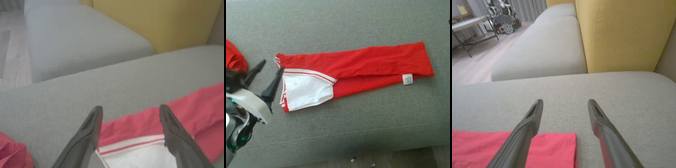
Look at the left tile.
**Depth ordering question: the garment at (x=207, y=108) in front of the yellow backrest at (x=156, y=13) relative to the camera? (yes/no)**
Yes

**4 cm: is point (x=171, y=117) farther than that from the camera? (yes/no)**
Yes

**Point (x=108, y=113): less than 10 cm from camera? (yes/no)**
No

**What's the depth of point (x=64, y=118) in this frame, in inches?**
12.1 in

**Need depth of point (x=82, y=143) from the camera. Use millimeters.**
76 mm

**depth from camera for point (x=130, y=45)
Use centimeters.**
70.0 cm

